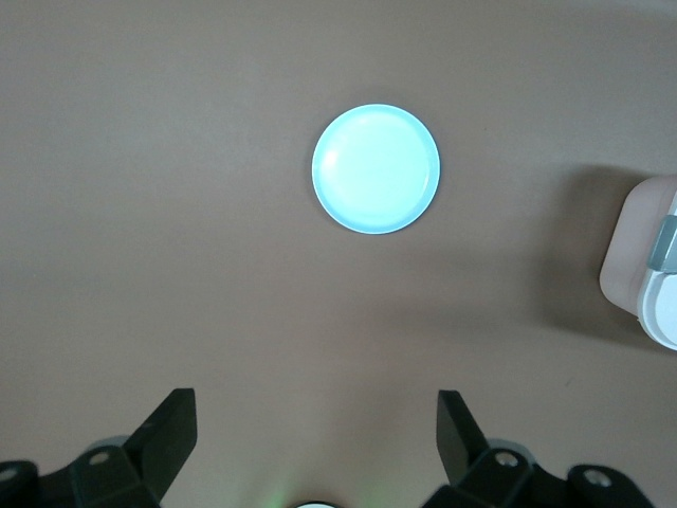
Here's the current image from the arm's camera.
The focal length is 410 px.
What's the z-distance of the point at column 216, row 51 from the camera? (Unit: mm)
Approximately 596 mm.
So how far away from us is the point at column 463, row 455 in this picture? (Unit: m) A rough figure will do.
It's 0.12 m away.
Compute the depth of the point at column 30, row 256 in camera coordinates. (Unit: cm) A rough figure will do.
Maybe 66 cm.
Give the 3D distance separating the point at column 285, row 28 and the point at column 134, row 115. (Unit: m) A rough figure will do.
It comes to 0.26 m.
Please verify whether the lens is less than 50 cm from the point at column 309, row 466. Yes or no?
no
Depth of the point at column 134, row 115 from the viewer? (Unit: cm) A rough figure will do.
61 cm.
